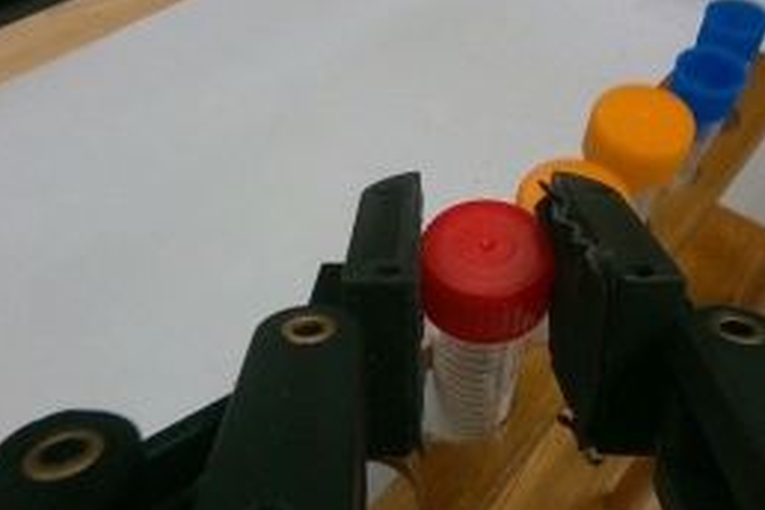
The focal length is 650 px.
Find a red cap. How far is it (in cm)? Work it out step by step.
Location: (487, 259)
Edges: (487, 203), (487, 342)
Size in pixels = 342 − 203 = 139 px
Real size ≈ 1.9 cm
Distance from the camera = focal length × real size / size in pixels = 650 × 1.9 / 139 = 8.9 cm
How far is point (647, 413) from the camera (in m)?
0.072
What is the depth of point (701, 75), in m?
0.152
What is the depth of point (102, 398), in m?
0.224
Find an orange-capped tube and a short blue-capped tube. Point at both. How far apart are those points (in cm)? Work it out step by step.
Orange-capped tube: pixel (638, 128), depth ≈ 12.8 cm
Short blue-capped tube: pixel (736, 25), depth ≈ 16.6 cm
Offset across the image ≈ 5.0 cm
Depth offset = 16.6 − 12.8 = 3.8 cm
Straight-line distance = √(offset across the image² + depth offset²) = √(5.0² + 3.8²) = 6.3 cm
